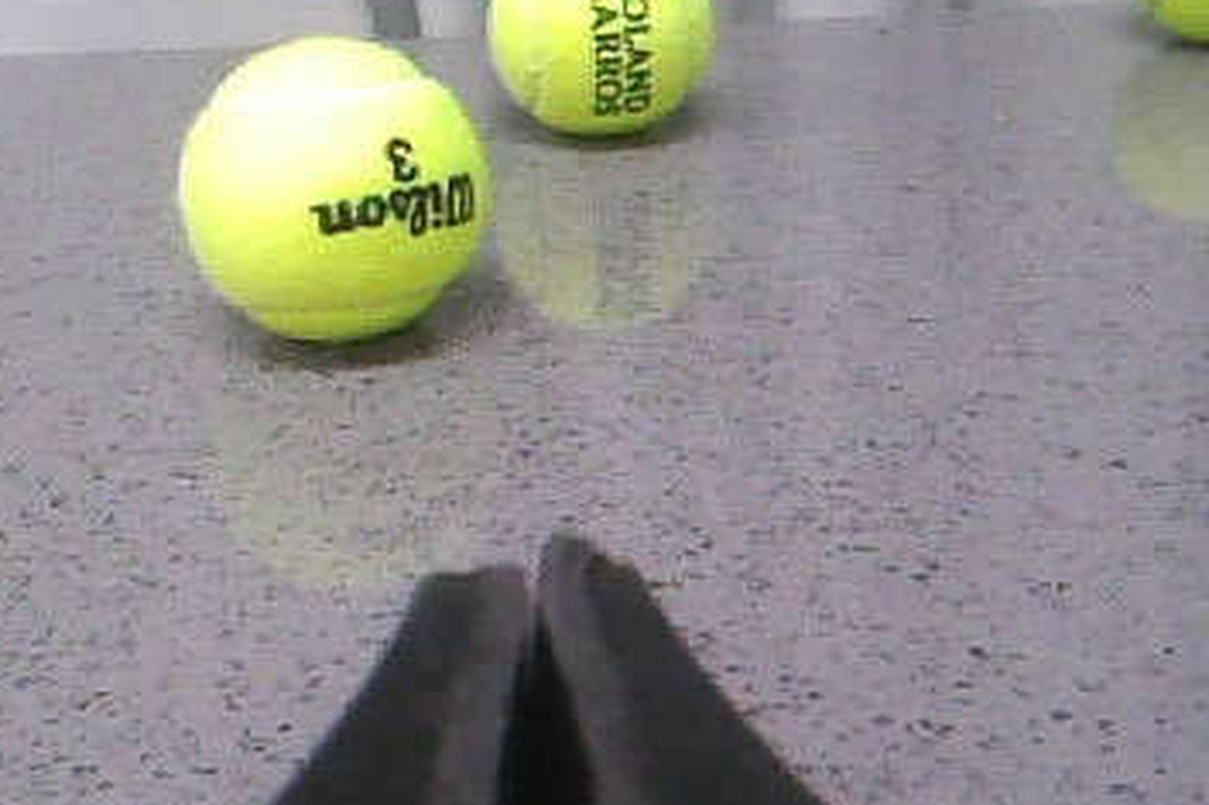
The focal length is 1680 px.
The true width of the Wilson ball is 6.7 cm.
